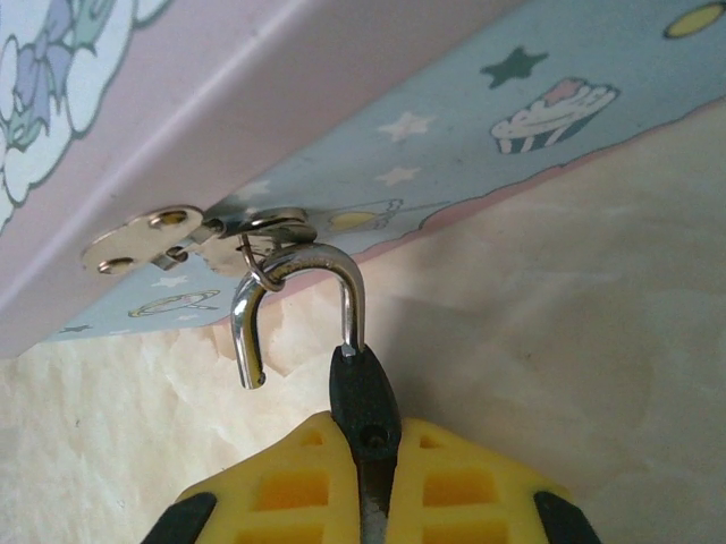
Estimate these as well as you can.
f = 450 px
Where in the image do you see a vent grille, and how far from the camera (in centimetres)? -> There isn't a vent grille in this view.
Any padlock in view? Write 1 for yes and 0 for no. -> 1
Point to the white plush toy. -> No white plush toy in view, so I can't say.
Where in the image do you see the hasp, and how far from the camera (in centimetres)? -> column 142, row 238, 6.1cm
